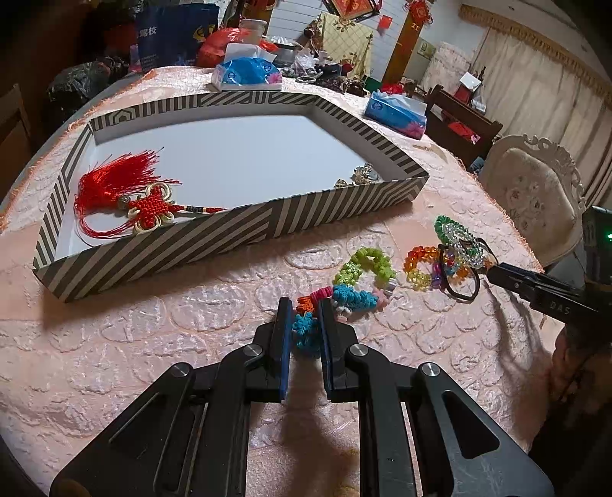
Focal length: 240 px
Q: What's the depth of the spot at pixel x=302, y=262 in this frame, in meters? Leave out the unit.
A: 0.153
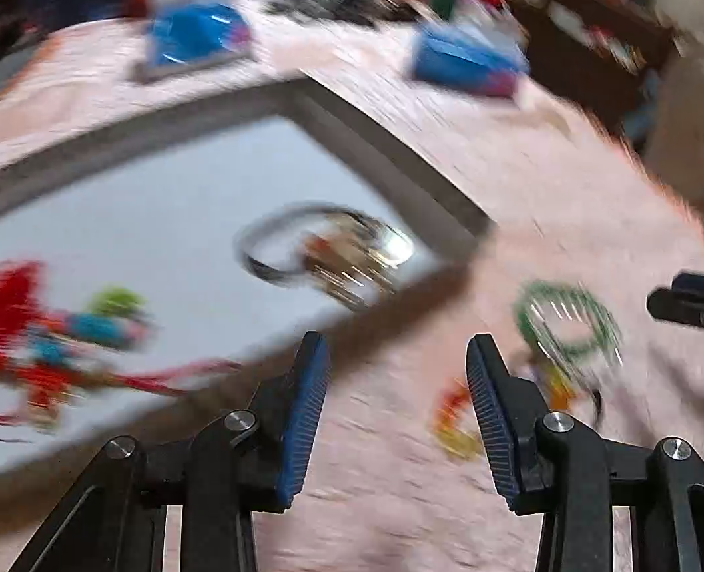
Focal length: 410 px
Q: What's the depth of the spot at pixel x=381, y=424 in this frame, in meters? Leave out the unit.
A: 0.180
